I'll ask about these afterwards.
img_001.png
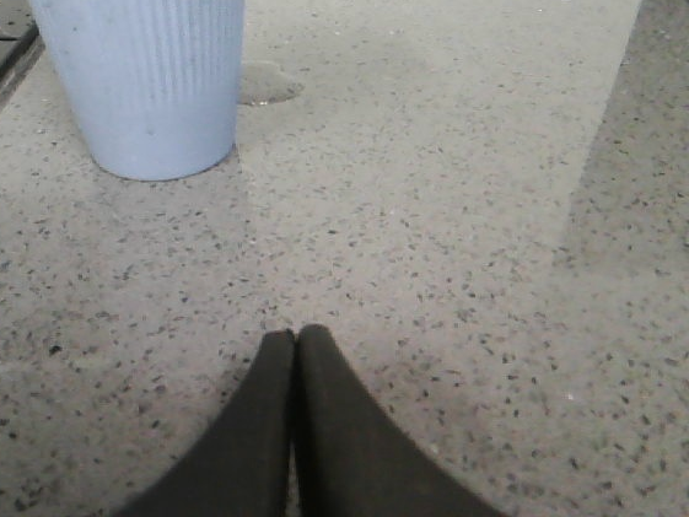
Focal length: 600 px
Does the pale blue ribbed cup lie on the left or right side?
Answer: left
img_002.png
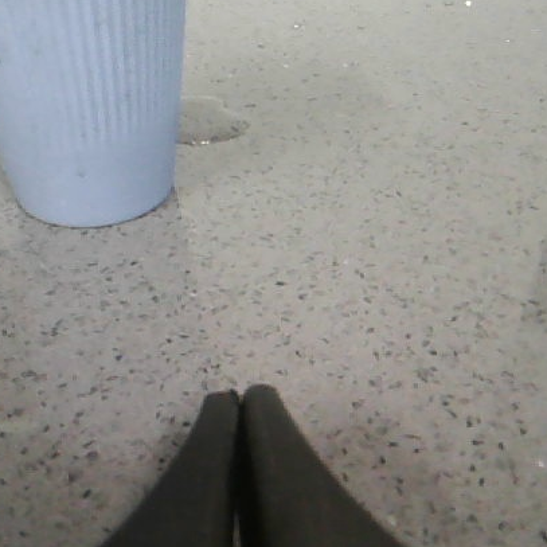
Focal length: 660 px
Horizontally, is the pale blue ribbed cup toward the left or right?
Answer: left
